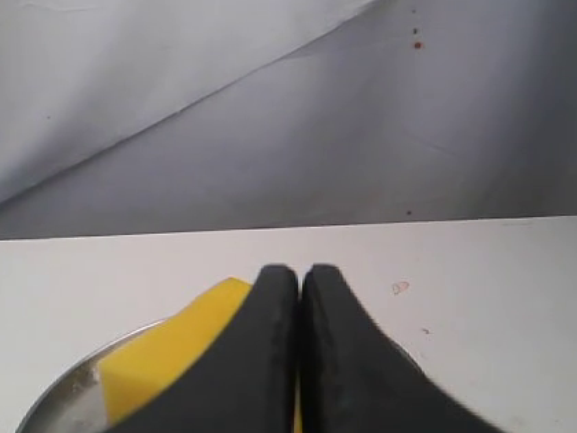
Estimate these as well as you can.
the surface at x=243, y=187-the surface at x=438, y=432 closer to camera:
surface at x=438, y=432
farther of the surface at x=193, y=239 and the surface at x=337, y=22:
surface at x=337, y=22
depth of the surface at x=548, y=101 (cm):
86.7
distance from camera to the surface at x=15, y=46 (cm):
85.8
